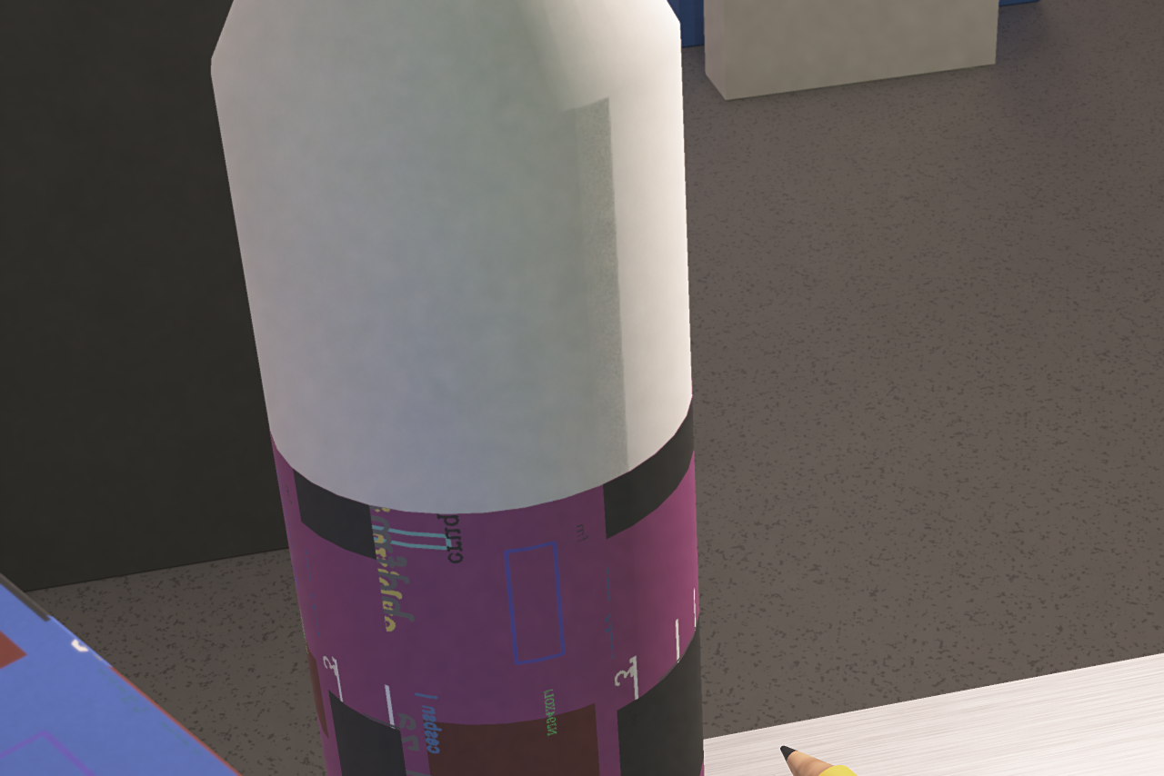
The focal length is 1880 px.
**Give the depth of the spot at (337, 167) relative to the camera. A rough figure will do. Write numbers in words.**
thirty-two centimetres

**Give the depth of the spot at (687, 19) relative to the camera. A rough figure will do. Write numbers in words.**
two hundred seventy-eight centimetres

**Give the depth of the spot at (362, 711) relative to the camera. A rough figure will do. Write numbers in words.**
thirty-nine centimetres

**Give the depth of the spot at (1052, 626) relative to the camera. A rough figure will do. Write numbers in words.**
one hundred fifty-eight centimetres

